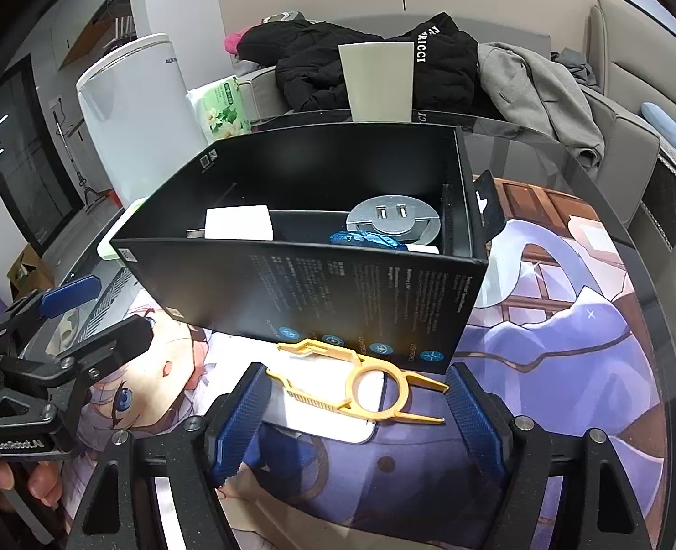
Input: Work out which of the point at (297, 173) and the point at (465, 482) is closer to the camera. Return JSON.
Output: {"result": "point at (465, 482)"}
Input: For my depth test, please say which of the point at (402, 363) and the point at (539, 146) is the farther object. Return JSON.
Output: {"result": "point at (539, 146)"}
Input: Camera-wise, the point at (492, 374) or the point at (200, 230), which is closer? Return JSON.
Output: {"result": "point at (492, 374)"}
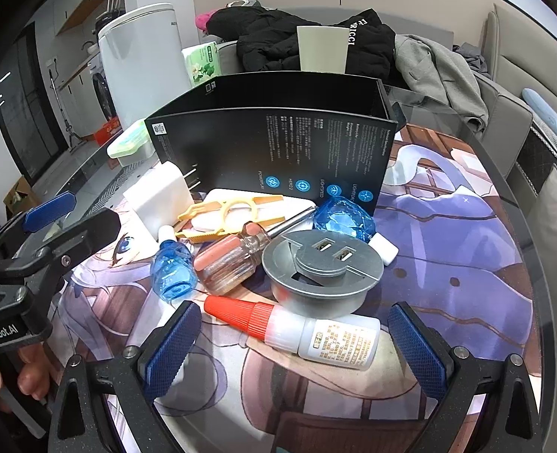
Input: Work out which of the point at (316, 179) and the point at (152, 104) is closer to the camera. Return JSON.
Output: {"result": "point at (316, 179)"}
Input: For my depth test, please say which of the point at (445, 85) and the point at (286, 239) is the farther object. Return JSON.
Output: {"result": "point at (445, 85)"}
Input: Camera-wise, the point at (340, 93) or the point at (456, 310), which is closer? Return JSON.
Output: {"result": "point at (456, 310)"}
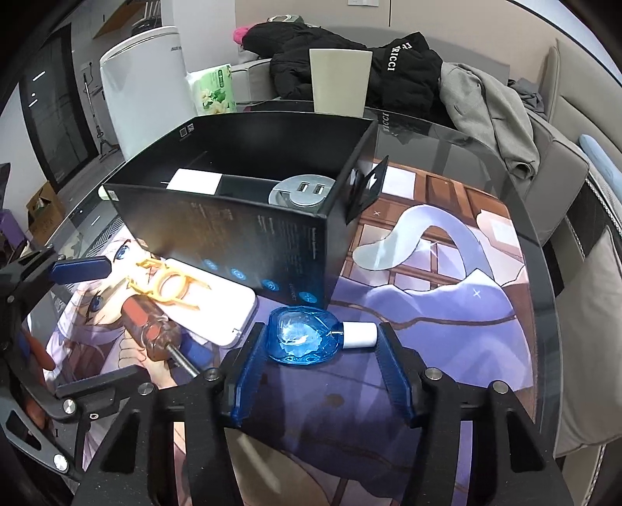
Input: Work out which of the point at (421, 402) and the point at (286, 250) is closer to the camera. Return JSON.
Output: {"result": "point at (421, 402)"}
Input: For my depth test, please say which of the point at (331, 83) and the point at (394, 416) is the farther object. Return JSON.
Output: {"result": "point at (331, 83)"}
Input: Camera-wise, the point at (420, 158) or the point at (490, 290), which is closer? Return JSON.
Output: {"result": "point at (490, 290)"}
